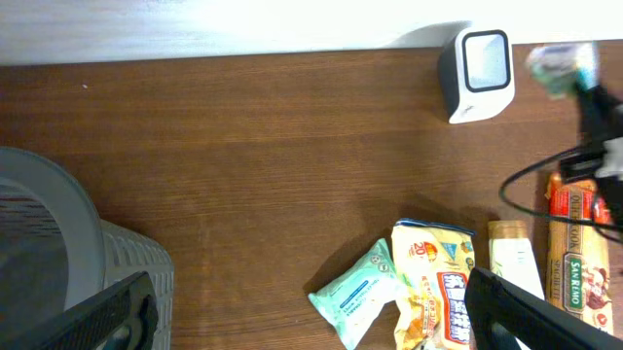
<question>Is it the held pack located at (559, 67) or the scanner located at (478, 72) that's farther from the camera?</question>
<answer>The scanner</answer>
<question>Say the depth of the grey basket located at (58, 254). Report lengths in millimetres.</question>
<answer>~412 mm</answer>
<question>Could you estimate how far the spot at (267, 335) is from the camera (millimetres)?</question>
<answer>~422 mm</answer>
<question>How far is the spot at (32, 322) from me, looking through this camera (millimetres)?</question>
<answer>~390 mm</answer>
